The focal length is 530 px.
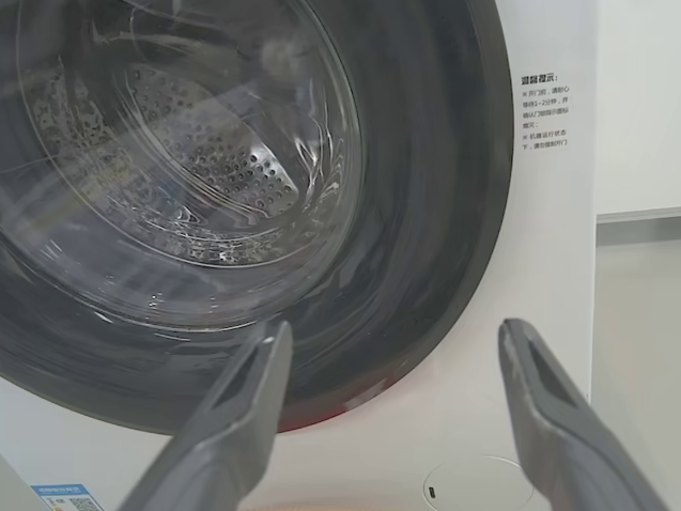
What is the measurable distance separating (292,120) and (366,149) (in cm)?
7.4

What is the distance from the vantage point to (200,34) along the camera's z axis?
0.402 m

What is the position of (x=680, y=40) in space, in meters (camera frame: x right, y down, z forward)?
(0.544, -0.349, 0.826)

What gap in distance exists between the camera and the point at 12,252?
1.516 ft

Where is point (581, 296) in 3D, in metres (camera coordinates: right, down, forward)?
(0.189, 0.031, 0.396)

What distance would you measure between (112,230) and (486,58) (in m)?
0.330

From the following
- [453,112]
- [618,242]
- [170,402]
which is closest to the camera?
[453,112]

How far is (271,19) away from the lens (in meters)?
0.376

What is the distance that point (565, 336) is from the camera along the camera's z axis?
41.2 cm

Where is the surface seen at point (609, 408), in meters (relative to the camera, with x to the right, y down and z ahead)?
(0.366, 0.207, 0.663)

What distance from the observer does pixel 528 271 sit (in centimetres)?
39.1

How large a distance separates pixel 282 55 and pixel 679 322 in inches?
29.43

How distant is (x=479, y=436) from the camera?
472mm

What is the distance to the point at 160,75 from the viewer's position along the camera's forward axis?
1.396ft

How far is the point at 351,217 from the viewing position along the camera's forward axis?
407 mm

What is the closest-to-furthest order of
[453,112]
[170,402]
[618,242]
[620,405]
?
[453,112]
[170,402]
[620,405]
[618,242]

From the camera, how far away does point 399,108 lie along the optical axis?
35.5cm

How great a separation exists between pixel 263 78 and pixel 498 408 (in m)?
0.331

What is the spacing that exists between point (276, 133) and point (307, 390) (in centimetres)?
20.4

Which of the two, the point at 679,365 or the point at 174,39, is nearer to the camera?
the point at 174,39

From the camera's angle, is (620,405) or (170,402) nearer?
(170,402)

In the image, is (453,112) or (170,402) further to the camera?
(170,402)

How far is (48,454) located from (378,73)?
0.488 meters
